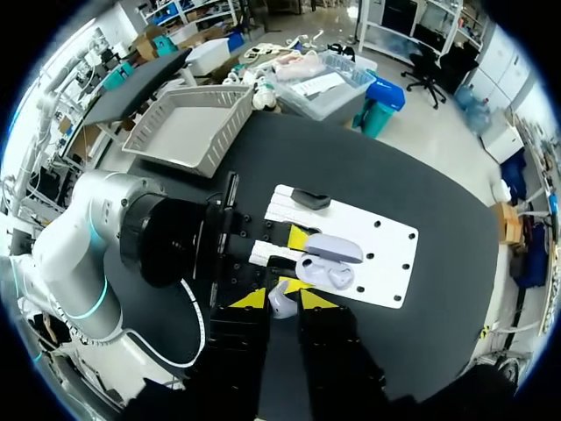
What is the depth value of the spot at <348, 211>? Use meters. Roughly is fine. 0.32
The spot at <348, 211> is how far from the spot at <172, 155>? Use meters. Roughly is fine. 0.45
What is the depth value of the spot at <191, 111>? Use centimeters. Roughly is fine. 45
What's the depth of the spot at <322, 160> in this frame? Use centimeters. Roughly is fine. 36
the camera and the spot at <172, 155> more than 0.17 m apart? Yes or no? Yes
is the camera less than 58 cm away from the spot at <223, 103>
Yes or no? Yes
